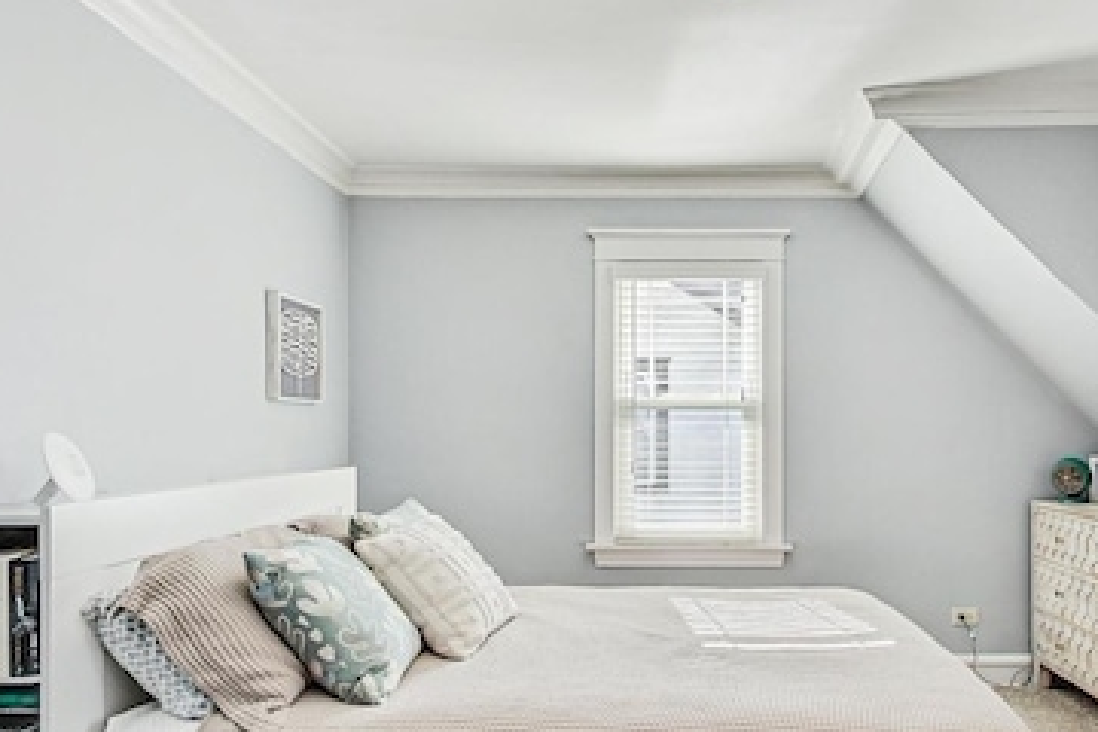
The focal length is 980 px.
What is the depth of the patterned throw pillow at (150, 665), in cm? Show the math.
Endpoints: (94, 599), (196, 720)
Real size ~ 32.9 cm
Size in the image = sqrt((196 - 94)**2 + (720 - 599)**2) = 158 px
Distance from the camera = focal length * real size / size in the image = 980 * 32.9 / 158 = 204.1 cm
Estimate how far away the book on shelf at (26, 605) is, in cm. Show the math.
Endpoints: (24, 552), (23, 676)
Real size ~ 24.3 cm
Size in the image = sqrt((24 - 23)**2 + (676 - 552)**2) = 124 px
Distance from the camera = focal length * real size / size in the image = 980 * 24.3 / 124 = 192.0 cm
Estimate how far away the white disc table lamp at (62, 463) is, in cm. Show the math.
Endpoints: (62, 433), (62, 502)
Real size ~ 15.0 cm
Size in the image = 502 - 433 = 69 px
Distance from the camera = focal length * real size / size in the image = 980 * 15.0 / 69 = 213.0 cm
